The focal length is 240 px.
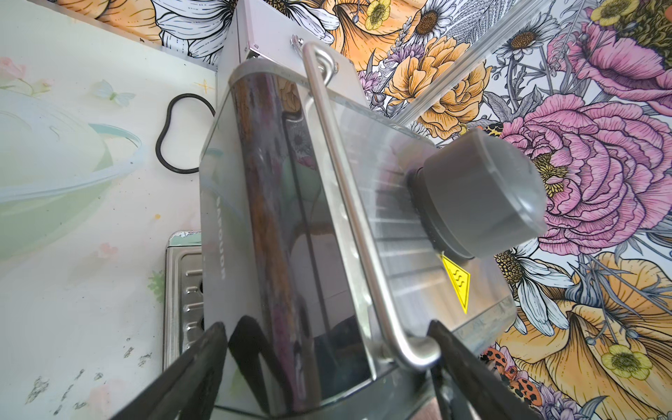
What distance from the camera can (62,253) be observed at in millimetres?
237

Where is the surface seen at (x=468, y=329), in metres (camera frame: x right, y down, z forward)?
(0.075, 0.063, 0.126)

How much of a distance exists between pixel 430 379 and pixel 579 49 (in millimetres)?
789

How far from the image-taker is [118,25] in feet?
1.315

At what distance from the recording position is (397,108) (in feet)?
2.702

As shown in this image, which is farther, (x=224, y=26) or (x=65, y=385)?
(x=224, y=26)

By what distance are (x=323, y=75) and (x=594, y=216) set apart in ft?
2.230

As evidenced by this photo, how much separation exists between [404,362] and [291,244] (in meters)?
0.053

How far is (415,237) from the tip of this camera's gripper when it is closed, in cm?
7.1

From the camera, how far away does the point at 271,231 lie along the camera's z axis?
90 millimetres

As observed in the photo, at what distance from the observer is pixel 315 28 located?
518 mm

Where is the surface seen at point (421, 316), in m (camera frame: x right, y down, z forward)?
(0.043, 0.049, 0.109)

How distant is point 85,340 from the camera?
0.220 meters

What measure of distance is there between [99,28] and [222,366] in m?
0.547

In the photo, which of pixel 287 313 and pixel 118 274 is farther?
pixel 118 274

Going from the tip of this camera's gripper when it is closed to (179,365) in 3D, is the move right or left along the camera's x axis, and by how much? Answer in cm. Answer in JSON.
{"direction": "left", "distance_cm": 4.4}

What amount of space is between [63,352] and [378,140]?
32.0cm

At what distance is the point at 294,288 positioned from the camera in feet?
0.269

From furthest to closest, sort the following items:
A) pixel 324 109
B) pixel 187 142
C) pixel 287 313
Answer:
pixel 187 142
pixel 324 109
pixel 287 313

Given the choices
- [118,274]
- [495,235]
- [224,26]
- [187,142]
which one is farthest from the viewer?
[224,26]

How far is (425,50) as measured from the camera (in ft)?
2.145

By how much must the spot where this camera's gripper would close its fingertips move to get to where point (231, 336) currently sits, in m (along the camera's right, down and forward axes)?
(-0.041, 0.001, 0.003)

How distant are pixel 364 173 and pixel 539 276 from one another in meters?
0.669

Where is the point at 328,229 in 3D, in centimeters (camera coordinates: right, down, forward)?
(0.0, 0.9, 9.2)

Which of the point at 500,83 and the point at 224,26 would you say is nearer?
the point at 224,26

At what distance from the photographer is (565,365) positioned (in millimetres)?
520

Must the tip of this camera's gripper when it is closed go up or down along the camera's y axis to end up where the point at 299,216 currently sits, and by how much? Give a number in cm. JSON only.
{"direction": "up", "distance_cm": 4.6}
